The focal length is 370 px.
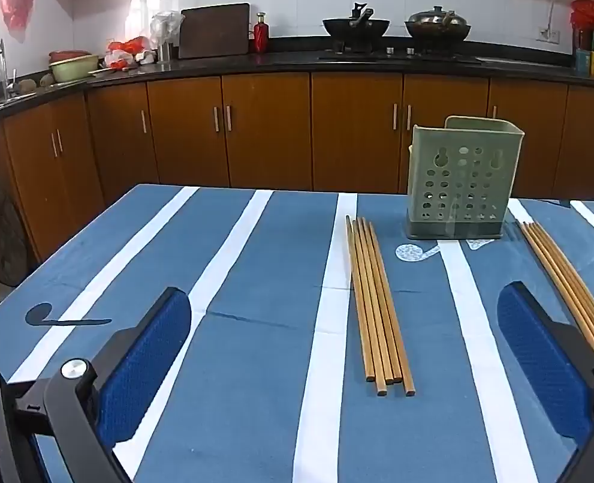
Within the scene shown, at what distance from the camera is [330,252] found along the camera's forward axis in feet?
1.42

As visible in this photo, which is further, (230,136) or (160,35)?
(160,35)

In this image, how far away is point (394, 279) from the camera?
1.253 feet

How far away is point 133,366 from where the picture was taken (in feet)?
0.27

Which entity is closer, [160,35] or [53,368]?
[53,368]

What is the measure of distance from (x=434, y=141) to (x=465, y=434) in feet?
0.98

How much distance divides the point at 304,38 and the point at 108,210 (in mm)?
1665

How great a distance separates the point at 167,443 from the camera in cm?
22.6

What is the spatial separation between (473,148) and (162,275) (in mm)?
379

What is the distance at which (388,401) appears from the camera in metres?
0.25

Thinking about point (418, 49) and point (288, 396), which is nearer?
point (288, 396)

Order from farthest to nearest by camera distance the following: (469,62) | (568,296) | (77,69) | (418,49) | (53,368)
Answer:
(77,69), (418,49), (469,62), (568,296), (53,368)

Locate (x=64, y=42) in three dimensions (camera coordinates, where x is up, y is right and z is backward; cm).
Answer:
(121.1, -161.8, -184.7)

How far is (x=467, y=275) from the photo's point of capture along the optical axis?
1.220ft

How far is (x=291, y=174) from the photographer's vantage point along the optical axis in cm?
161.6

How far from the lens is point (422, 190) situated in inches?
16.28

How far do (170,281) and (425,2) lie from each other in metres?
1.97

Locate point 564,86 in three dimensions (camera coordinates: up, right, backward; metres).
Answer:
(0.654, 1.185, -1.221)

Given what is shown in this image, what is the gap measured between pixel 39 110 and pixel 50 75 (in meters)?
0.77

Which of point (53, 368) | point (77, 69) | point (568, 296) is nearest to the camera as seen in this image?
point (53, 368)

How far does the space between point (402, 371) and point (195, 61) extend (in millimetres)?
1851

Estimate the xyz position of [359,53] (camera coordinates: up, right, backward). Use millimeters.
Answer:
(833, 269, -1482)

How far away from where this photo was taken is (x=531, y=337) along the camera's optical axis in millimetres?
84
